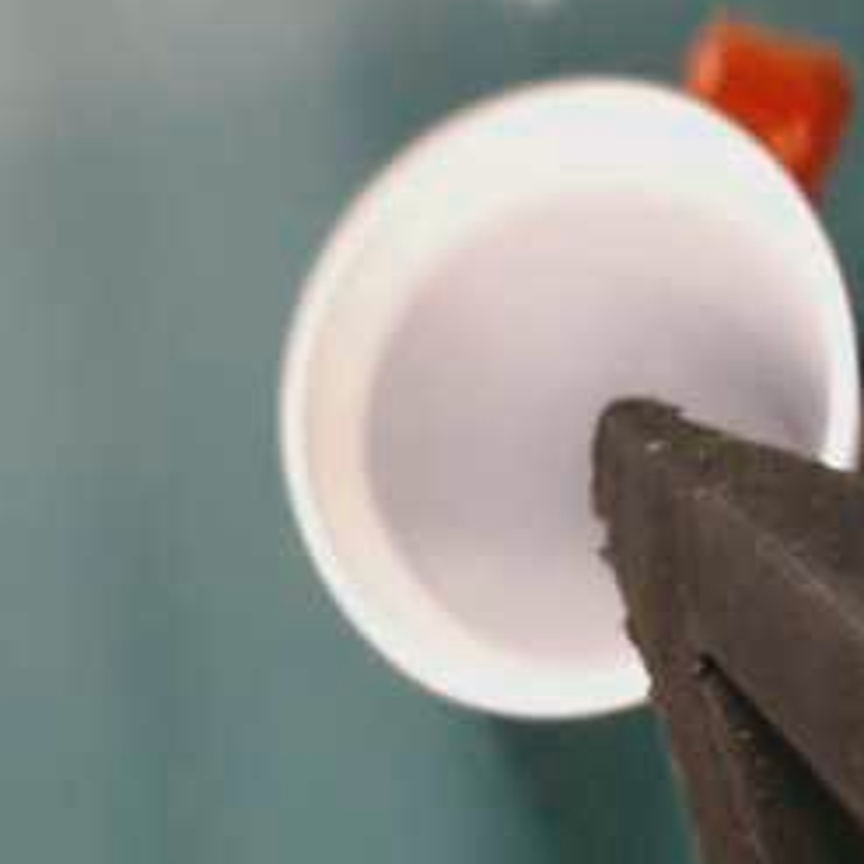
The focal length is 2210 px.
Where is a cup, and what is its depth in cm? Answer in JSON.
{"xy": [585, 239], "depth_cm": 32.2}
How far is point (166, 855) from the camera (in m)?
0.374
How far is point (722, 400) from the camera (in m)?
0.350
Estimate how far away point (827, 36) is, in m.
0.379
